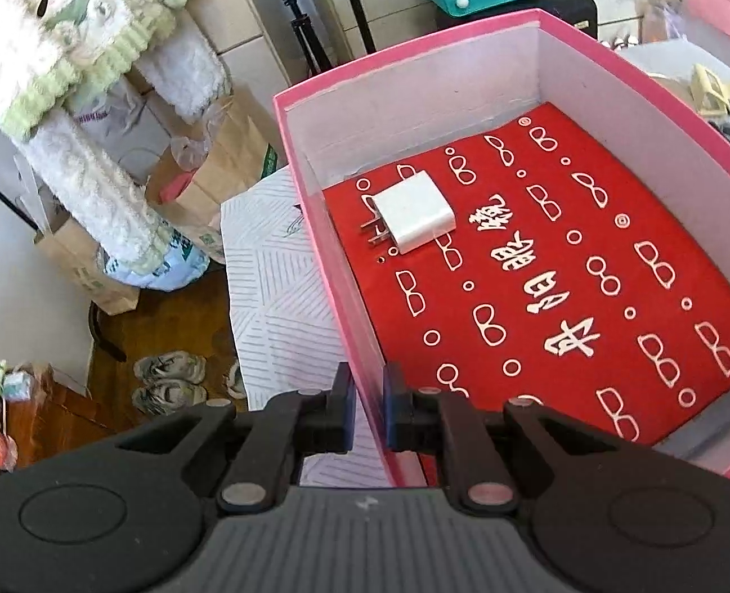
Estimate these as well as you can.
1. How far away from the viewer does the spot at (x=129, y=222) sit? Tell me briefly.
Relative to the camera, the spot at (x=129, y=222) sits at a depth of 0.592 meters.
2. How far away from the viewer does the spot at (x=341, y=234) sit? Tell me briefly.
Relative to the camera, the spot at (x=341, y=234) sits at a depth of 0.278 meters.
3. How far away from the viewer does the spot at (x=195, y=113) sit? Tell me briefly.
Relative to the camera, the spot at (x=195, y=113) sits at a depth of 0.862 meters.
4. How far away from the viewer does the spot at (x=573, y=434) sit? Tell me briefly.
Relative to the camera, the spot at (x=573, y=434) sits at a depth of 0.075 meters.
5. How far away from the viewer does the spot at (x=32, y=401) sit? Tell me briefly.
Relative to the camera, the spot at (x=32, y=401) sits at a depth of 0.509 meters.
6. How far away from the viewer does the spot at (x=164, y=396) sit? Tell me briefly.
Relative to the camera, the spot at (x=164, y=396) sits at a depth of 0.993 meters.
